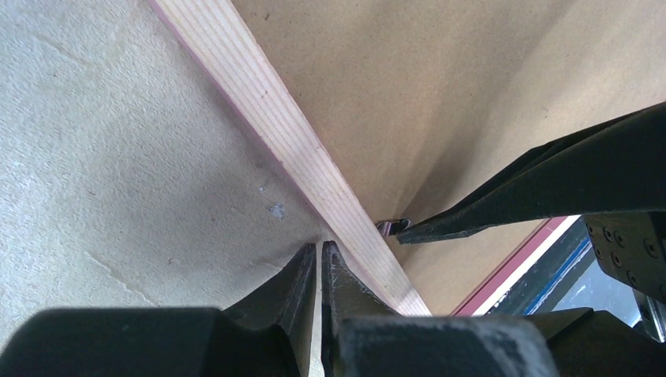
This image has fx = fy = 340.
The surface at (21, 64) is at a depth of 8.2cm.
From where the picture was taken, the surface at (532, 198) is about 10.1cm away.
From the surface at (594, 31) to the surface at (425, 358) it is 22.7cm.
